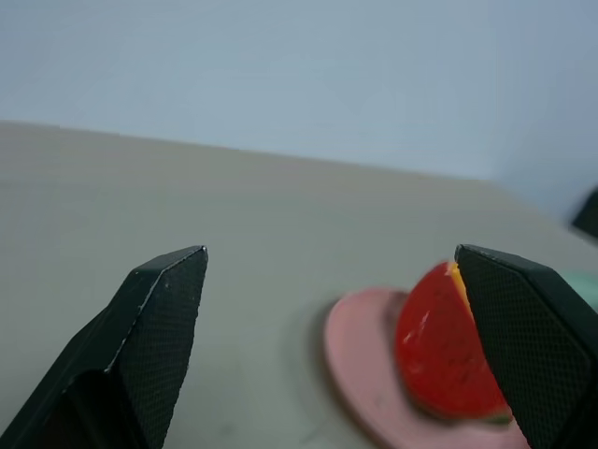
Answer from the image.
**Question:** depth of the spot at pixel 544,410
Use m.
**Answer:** 0.066 metres.

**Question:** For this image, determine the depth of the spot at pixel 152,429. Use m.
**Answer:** 0.068 metres.

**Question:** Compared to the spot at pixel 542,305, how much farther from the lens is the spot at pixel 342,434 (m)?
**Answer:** 0.176 metres.

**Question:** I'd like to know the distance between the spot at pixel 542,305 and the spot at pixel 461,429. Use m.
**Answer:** 0.265 metres.

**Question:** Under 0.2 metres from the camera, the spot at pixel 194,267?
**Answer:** Yes.

